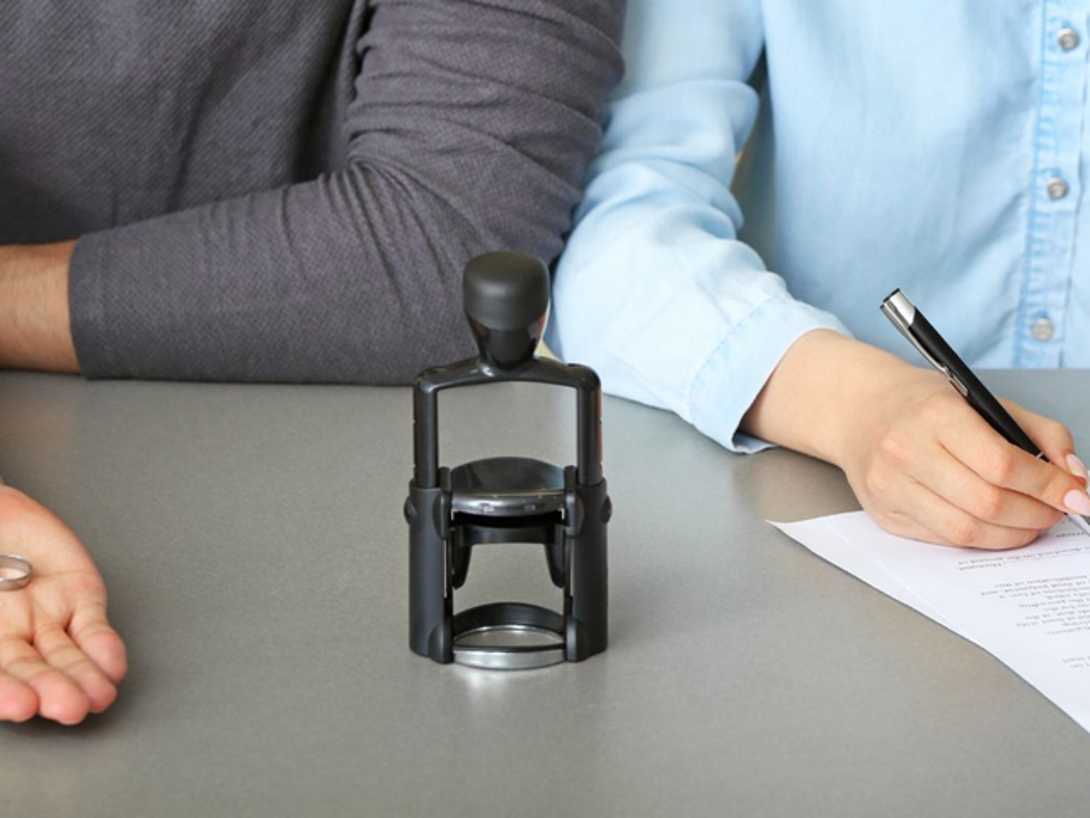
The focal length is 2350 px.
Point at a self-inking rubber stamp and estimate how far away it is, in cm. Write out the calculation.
Pixel: (506, 491)
Endpoints: (506, 253), (510, 668)
Apparent span = √((510 − 506)² + (668 − 253)²) = 415 px
True span ≈ 14.1 cm
Depth = focal length × true span ÷ apparent span = 2350 × 14.1 ÷ 415 = 79.8 cm
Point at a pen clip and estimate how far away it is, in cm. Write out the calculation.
Pixel: (918, 343)
Endpoints: (886, 300), (964, 396)
Apparent span = √((964 − 886)² + (396 − 300)²) = 124 px
True span ≈ 4.6 cm
Depth = focal length × true span ÷ apparent span = 2350 × 4.6 ÷ 124 = 87.2 cm
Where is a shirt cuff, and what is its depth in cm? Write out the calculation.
Pixel: (748, 368)
Endpoints: (702, 432), (799, 302)
Apparent span = √((799 − 702)² + (432 − 302)²) = 162 px
True span ≈ 7.4 cm
Depth = focal length × true span ÷ apparent span = 2350 × 7.4 ÷ 162 = 107.3 cm
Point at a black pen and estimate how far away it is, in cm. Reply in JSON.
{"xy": [971, 389], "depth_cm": 92.4}
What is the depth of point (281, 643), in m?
0.832
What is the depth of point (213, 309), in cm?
116.5
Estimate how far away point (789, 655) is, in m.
0.830
